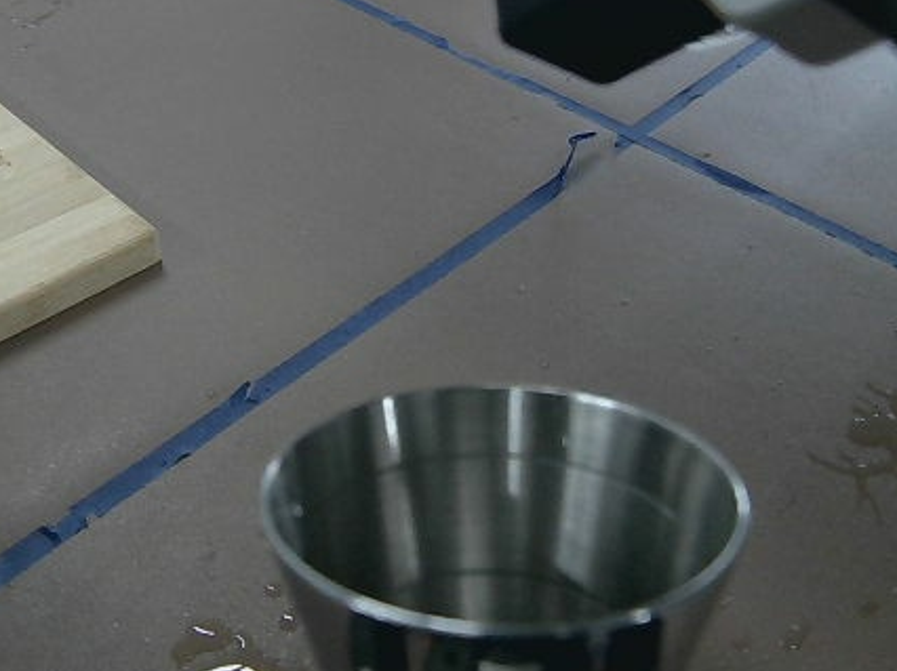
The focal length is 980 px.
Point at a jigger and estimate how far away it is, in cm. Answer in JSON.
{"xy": [504, 547], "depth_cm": 15.7}
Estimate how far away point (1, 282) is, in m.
0.382
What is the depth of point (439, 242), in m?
0.441
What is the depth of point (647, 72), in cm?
57.1
